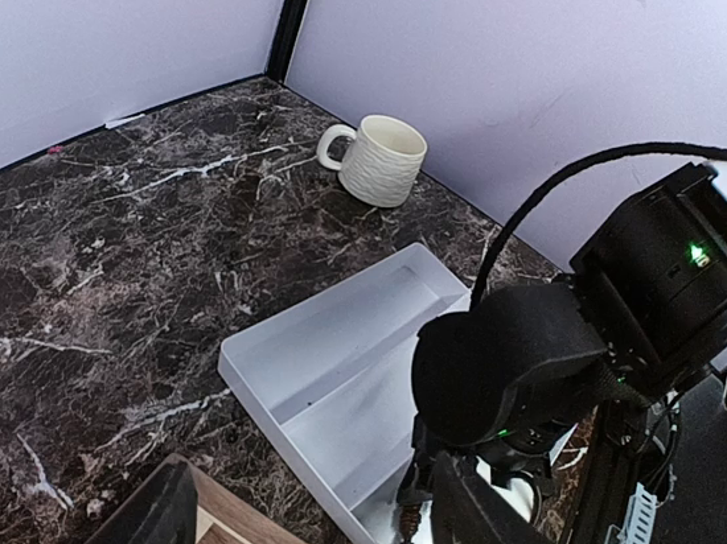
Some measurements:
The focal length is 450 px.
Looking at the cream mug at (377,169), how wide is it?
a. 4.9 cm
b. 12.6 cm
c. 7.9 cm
b. 12.6 cm
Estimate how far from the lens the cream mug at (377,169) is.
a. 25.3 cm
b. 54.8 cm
b. 54.8 cm
